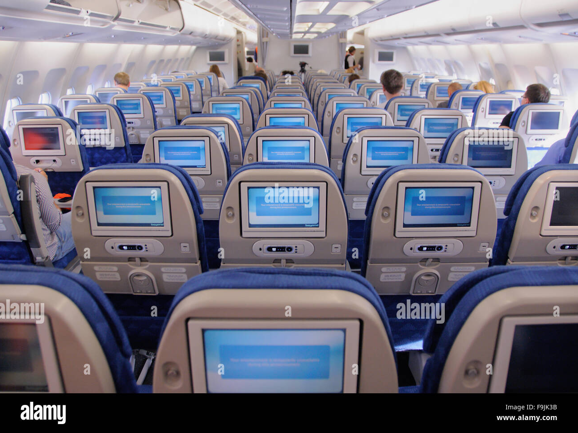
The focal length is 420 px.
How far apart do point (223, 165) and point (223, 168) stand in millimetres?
21

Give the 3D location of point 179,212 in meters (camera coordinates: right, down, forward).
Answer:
(-0.53, -0.02, 2.06)

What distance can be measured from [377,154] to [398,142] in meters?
0.20

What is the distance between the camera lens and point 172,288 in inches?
89.4

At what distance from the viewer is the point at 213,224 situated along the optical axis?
3789mm

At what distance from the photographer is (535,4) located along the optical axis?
5123 millimetres

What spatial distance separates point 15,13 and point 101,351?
4870 millimetres

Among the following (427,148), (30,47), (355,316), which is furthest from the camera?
(30,47)

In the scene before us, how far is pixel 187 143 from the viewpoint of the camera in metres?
3.48

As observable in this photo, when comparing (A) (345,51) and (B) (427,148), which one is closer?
(B) (427,148)

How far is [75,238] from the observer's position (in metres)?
2.15

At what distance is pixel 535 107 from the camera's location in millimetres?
4861

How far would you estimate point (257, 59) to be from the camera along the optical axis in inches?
924

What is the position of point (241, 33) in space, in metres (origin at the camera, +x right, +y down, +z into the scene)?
(-2.63, -10.15, 23.34)

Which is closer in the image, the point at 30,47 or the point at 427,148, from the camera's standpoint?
the point at 427,148

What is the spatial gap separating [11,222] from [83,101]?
19.4 feet

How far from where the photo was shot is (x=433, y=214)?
206 centimetres

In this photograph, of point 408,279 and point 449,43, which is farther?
point 449,43

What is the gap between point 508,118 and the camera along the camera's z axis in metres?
5.27

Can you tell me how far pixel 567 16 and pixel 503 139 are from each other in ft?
7.77

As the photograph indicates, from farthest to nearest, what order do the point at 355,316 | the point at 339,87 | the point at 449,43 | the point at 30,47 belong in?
the point at 449,43 > the point at 339,87 > the point at 30,47 > the point at 355,316

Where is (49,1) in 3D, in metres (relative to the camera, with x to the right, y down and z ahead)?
(-2.59, -2.33, 4.56)

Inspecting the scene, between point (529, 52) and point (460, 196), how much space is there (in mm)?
9070
